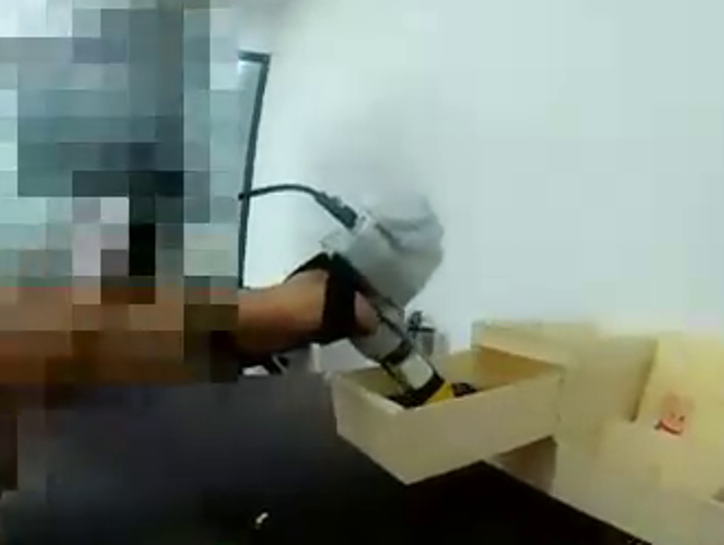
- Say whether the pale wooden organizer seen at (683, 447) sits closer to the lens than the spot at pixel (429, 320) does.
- yes
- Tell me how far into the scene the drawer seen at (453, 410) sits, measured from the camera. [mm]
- The distance from the camera to the drawer seen at (453, 410) comes out to 309 mm.
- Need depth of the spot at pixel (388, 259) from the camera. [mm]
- Looking through the camera, the spot at pixel (388, 259) is about 320 mm away.
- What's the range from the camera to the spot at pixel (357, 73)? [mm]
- The spot at pixel (357, 73) is at a depth of 1353 mm.
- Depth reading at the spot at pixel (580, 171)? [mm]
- Looking through the camera, the spot at pixel (580, 171) is about 592 mm away.
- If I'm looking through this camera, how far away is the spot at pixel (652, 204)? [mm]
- The distance from the camera to the spot at pixel (652, 204) is 481 mm.
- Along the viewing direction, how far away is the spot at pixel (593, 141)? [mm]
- The spot at pixel (593, 141) appears at a camera distance of 570 mm.
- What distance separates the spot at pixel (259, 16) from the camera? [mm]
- The camera sees the spot at pixel (259, 16) at a depth of 2422 mm.
